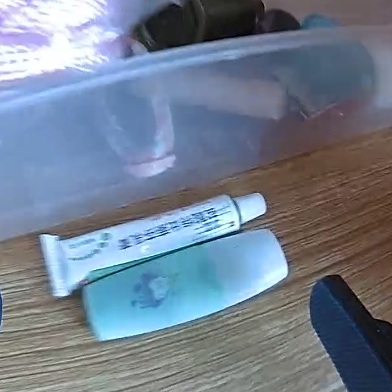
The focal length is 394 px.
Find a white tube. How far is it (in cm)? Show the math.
Position in the image: (157, 236)
Opposite edges: (46, 268), (246, 223)
Size in pixels = sqrt((246 - 46)^2 + (268 - 223)^2) = 205 px
Real size: about 7.5 cm
Distance from the camera = focal length * real size / size in pixels = 394 * 7.5 / 205 = 14.4 cm
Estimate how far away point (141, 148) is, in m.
0.128
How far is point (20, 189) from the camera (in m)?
0.123
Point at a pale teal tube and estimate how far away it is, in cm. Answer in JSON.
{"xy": [188, 288], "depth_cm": 12.7}
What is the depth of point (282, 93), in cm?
12.9
